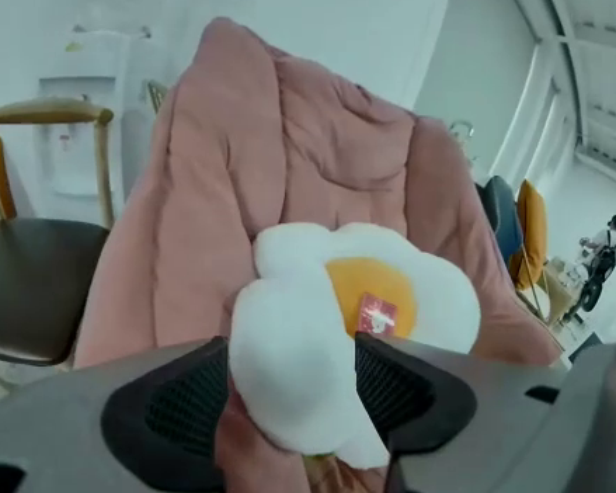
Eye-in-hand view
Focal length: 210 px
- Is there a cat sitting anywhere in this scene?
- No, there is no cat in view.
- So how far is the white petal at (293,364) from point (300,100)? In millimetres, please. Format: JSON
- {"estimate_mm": 364}
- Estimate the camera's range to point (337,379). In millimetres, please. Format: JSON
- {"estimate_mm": 134}
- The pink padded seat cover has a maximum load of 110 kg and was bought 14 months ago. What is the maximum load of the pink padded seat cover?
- 110 kg
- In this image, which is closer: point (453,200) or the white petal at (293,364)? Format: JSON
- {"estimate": "white petal at (293,364)"}
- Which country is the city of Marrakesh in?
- Morocco
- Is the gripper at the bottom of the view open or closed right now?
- Around a cushion, partly open
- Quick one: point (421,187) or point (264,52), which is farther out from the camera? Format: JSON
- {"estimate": "point (421,187)"}
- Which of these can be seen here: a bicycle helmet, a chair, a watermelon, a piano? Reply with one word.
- Chair
